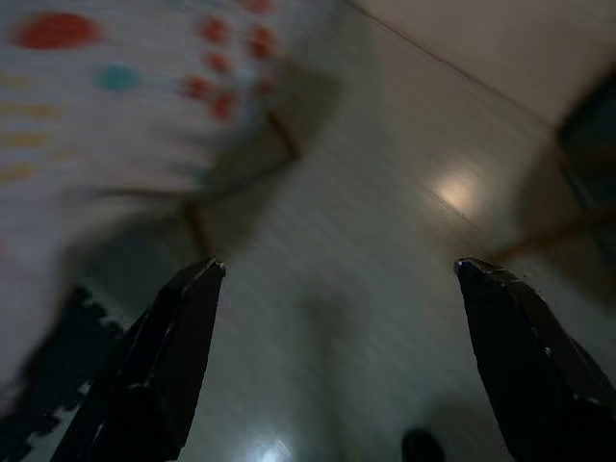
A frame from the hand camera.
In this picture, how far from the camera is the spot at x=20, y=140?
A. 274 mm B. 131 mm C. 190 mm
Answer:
A.
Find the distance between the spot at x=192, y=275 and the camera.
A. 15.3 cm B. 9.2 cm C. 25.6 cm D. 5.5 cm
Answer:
B.
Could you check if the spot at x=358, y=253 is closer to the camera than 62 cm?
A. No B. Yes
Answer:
A.
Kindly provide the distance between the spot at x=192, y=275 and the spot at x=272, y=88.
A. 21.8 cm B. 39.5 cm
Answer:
B.
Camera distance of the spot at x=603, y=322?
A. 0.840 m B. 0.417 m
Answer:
A.
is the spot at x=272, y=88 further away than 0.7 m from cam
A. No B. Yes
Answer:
A.
